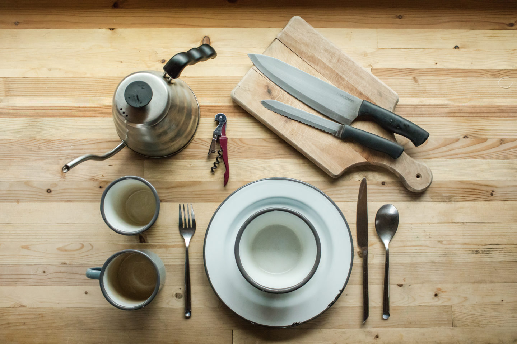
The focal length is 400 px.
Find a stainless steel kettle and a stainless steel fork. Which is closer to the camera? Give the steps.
Stainless steel kettle: at (154, 110), depth ≈ 60.4 cm
Stainless steel fork: at (187, 236), depth ≈ 71.6 cm
Depths: 60.4 < 71.6
Closer to the camera: stainless steel kettle
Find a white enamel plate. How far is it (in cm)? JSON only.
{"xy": [296, 299], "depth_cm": 67.6}
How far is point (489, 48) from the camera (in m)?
0.761
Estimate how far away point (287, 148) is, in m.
0.741
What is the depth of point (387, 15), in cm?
76.1
